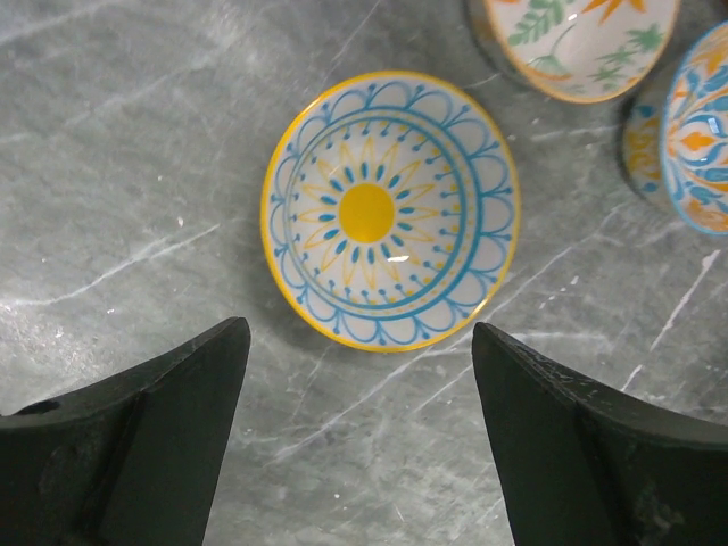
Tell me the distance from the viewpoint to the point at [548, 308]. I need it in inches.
roughly 11.9 inches
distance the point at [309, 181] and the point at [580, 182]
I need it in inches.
roughly 7.4 inches
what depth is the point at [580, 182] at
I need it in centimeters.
roughly 29.5 centimeters
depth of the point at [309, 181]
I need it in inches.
roughly 8.6 inches
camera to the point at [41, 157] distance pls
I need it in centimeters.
roughly 19.4 centimeters
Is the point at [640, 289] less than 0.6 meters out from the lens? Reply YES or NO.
YES
